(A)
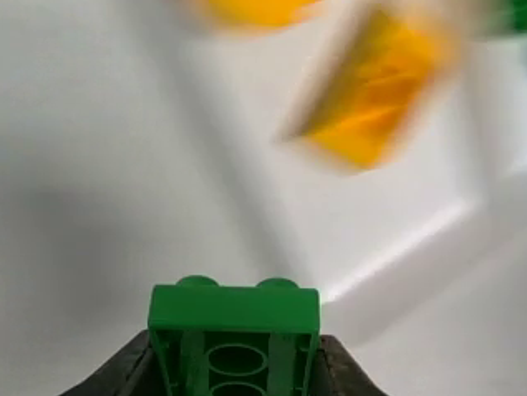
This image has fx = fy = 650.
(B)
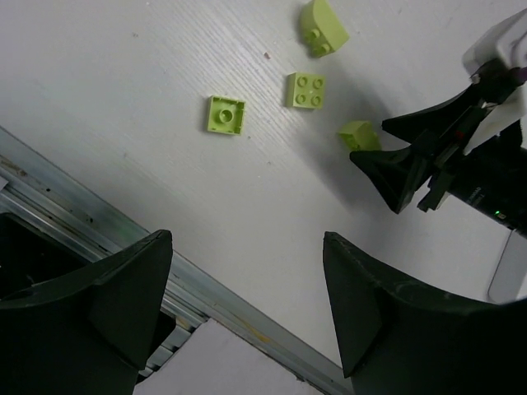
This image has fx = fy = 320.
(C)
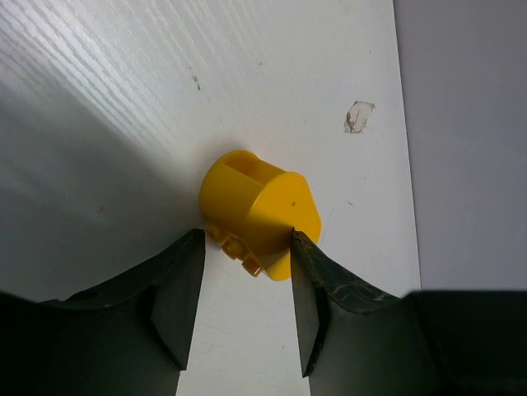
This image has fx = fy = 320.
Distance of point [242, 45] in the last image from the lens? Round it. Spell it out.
Thirteen centimetres
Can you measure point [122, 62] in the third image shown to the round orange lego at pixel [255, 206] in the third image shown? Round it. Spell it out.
Seven centimetres
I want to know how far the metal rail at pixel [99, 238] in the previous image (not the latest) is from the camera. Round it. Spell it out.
Thirty-one centimetres
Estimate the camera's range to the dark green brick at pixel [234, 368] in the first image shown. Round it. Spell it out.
Thirteen centimetres
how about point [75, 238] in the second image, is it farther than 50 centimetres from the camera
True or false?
False
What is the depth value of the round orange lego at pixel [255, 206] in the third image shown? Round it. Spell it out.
Twelve centimetres
